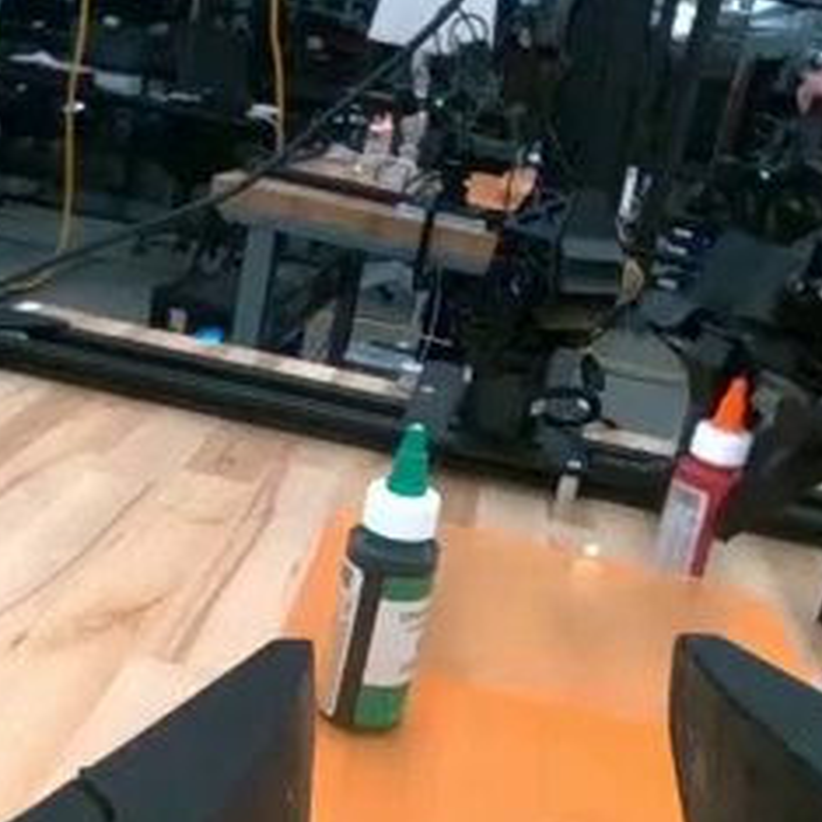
Quick check: width of the green bottle?
a. 3 cm b. 11 cm c. 6 cm d. 21 cm
a.
Check the length of the green bottle.
a. 22 cm b. 12 cm c. 6 cm d. 41 cm
b.
How far is the green bottle from me, looking through this camera?
a. 30 cm b. 42 cm
b.
